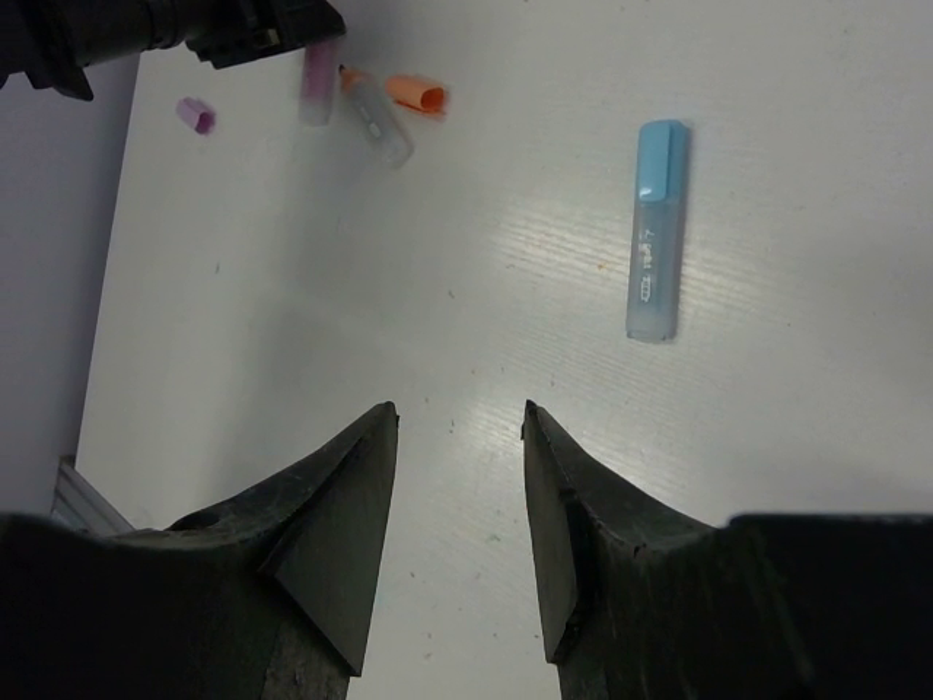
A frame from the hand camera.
The left/right gap between the gripper fingers and the blue cap measures 10 cm to the right.
Distance from the fingertips to the light blue pen: 19 cm.
The gripper's remaining advance to be level with the blue cap is 19 cm.
